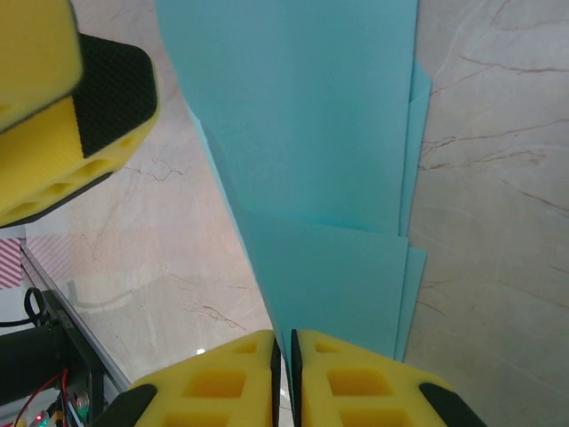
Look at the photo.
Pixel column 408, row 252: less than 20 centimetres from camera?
Yes
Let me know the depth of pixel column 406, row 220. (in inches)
The camera is 3.6 inches from pixel column 406, row 220.
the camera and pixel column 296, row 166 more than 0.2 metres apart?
No
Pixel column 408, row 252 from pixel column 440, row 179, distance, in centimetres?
The distance is about 2.0 centimetres.
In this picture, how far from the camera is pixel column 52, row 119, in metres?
0.080 metres.
